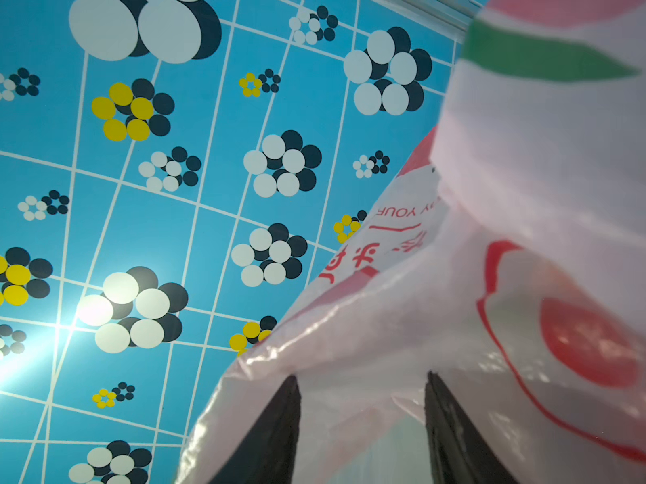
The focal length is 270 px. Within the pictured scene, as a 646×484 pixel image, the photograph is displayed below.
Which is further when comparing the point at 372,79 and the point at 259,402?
the point at 372,79

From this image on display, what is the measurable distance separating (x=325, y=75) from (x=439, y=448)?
1.522 feet

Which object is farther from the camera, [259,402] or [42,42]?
[42,42]

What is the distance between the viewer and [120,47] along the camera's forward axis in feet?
1.333

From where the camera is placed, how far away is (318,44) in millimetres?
417

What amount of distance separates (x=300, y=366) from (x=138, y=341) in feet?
1.606

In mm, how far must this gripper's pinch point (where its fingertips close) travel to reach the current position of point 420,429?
118

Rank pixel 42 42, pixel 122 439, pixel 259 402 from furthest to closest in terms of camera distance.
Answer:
pixel 122 439 → pixel 42 42 → pixel 259 402

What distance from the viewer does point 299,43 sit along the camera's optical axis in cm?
41.5

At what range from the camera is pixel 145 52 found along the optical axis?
0.409 metres

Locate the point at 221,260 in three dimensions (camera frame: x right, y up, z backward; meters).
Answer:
(-0.158, -0.028, -0.463)

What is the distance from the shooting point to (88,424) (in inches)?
19.60

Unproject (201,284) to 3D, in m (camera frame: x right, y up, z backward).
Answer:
(-0.190, -0.063, -0.468)

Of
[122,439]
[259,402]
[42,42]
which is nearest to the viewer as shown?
[259,402]

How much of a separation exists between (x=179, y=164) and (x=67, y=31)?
0.194 metres

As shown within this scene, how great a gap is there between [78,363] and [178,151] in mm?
344

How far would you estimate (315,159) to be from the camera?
1.464 feet

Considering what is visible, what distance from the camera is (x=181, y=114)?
424 mm

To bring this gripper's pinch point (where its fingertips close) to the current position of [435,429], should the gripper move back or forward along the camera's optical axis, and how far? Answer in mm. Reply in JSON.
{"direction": "back", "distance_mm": 18}

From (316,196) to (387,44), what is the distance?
257 millimetres

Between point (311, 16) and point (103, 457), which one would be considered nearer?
point (311, 16)

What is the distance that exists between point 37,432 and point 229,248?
1.287 ft

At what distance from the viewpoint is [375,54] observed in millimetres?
424

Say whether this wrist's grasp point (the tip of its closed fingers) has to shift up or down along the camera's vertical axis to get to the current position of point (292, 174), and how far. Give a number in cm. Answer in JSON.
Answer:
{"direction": "up", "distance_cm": 15.2}

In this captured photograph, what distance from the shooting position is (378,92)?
43.4cm

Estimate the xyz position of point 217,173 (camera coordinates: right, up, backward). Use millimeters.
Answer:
(-158, 100, -441)

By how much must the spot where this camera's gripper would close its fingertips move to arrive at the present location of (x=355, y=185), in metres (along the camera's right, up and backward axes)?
(0.048, 0.139, -0.363)
